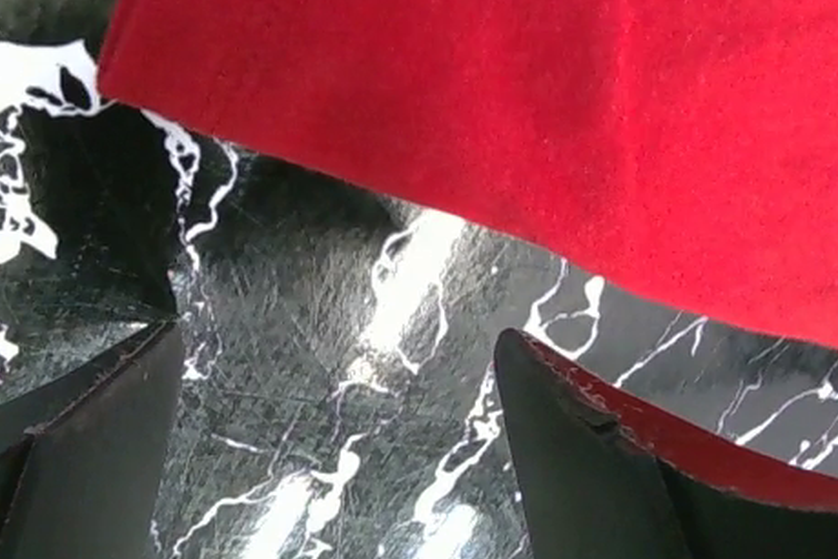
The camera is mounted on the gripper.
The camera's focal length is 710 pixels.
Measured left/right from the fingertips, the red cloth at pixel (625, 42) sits 2.3 inches to the right.
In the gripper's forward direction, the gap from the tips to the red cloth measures 1.9 inches.
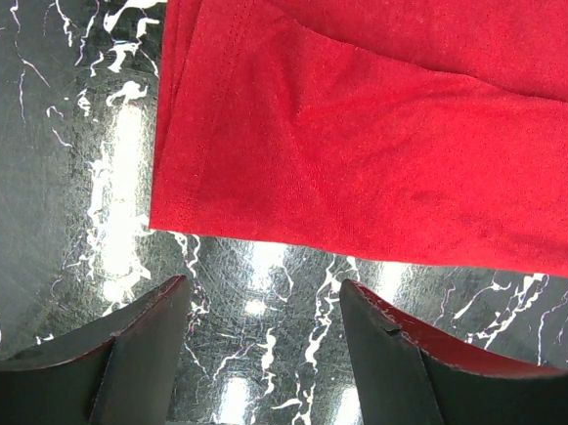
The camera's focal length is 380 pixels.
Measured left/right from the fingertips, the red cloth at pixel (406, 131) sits 3.4 inches to the right.
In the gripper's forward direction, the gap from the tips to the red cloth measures 4.8 inches.
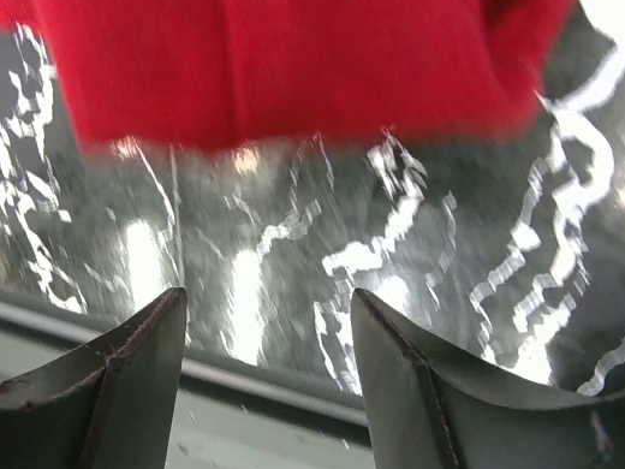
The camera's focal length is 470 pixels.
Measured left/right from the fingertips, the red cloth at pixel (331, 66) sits 0.6 inches to the right.
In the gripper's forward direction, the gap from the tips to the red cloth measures 0.8 inches.
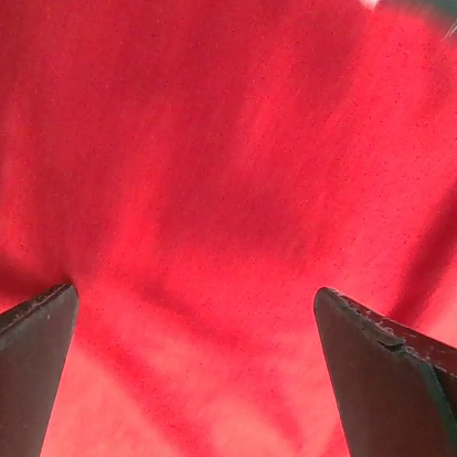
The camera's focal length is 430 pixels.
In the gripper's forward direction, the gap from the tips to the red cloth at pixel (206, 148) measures 1.0 inches.
